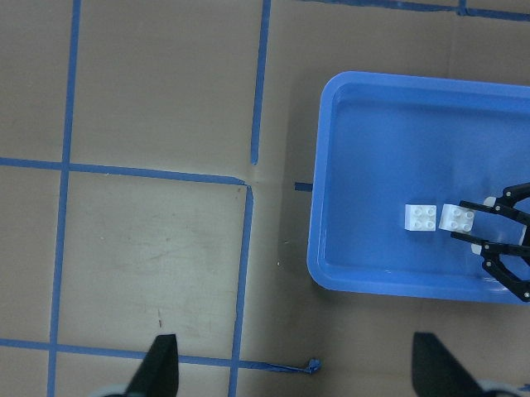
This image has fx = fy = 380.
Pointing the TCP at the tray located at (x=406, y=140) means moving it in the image up.
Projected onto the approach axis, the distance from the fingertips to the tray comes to 0.342m.
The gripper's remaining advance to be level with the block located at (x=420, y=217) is 0.317m.
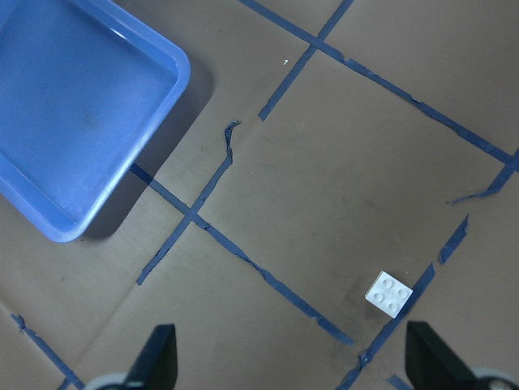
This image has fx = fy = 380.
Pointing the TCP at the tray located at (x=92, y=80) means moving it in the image up.
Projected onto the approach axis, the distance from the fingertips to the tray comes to 0.340m.
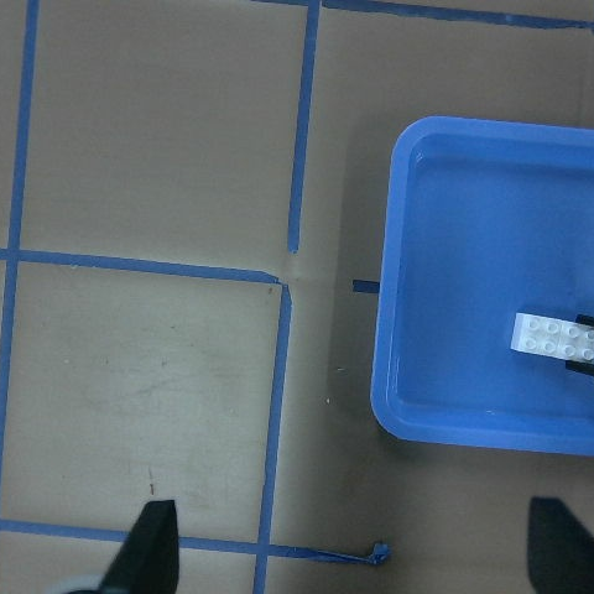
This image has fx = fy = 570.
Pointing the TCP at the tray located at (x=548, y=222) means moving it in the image up.
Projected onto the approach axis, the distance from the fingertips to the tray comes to 0.345m.
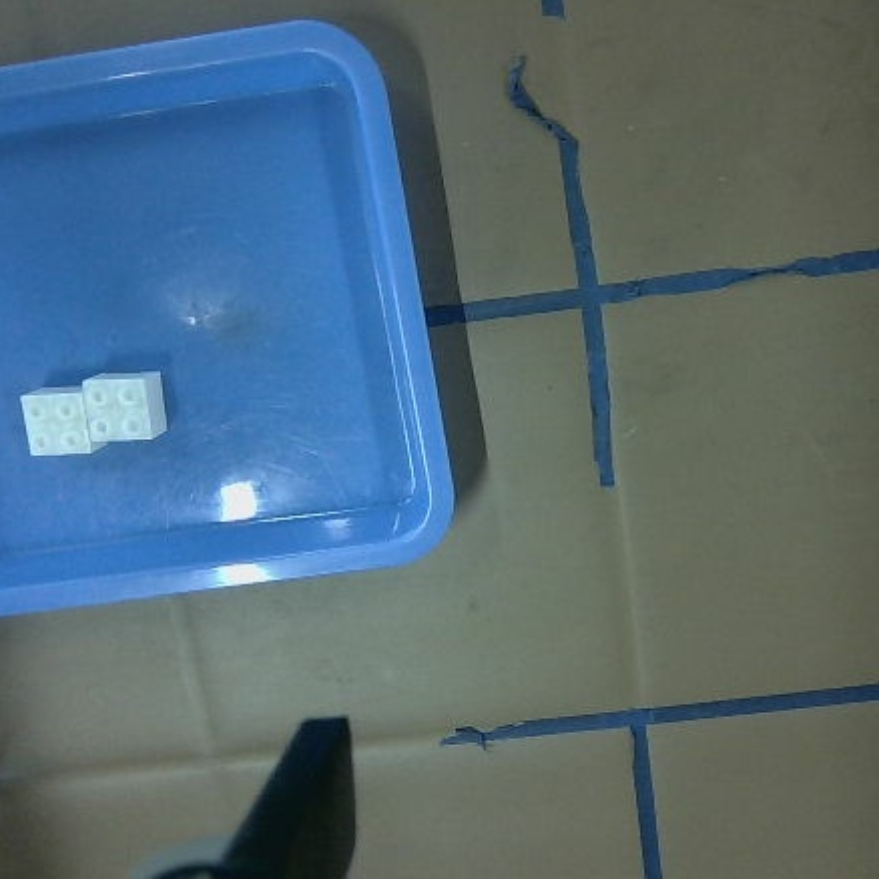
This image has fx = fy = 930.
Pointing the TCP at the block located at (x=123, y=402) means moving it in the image up.
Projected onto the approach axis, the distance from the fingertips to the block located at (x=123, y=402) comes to 0.315m.
